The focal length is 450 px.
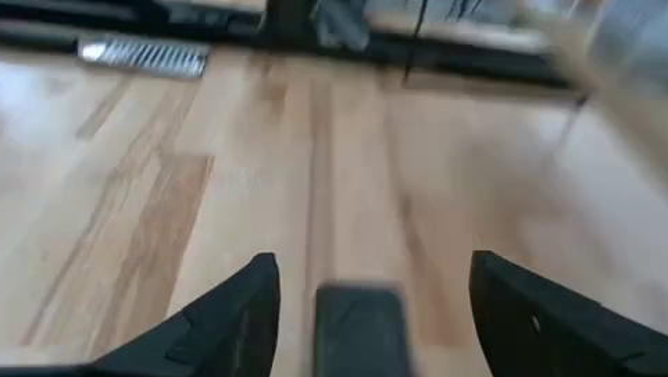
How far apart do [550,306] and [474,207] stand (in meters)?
0.265

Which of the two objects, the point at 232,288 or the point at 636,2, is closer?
the point at 232,288

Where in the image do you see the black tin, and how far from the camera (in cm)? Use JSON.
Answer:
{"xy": [360, 361], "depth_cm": 13.4}

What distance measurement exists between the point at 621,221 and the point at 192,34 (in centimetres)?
43.2

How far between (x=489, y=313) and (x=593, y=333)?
2.9 cm

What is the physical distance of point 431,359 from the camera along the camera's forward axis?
0.230m

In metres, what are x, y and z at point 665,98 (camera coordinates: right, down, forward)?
(0.113, -0.031, 0.152)

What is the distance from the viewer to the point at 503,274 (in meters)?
0.090

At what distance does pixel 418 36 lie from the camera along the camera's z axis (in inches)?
21.28

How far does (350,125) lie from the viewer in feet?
1.300

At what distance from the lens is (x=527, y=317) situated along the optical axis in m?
0.080

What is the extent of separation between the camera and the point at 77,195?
0.285 m

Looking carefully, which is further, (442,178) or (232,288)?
(442,178)

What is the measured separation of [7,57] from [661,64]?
0.481 meters

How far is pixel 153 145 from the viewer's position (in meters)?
0.336

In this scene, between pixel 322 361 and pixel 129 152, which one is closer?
pixel 322 361

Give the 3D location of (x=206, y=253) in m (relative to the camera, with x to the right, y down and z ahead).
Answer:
(-0.074, 0.038, 0.263)

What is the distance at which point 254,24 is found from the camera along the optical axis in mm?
493
